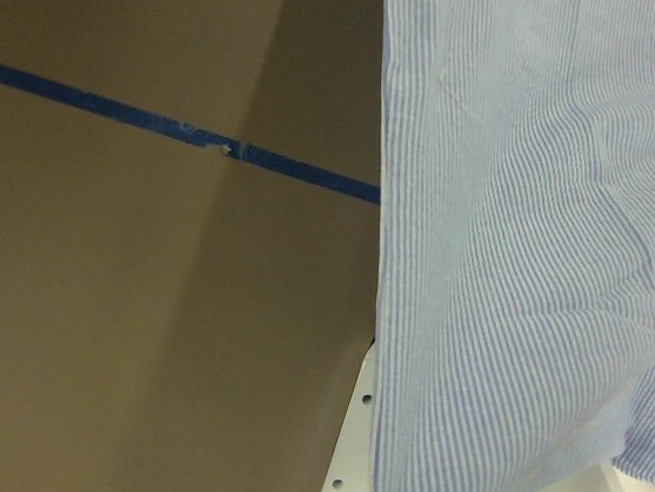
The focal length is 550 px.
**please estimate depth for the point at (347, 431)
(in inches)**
14.0 inches

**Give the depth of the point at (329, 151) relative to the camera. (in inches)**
12.4 inches

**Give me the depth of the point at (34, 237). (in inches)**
11.9 inches

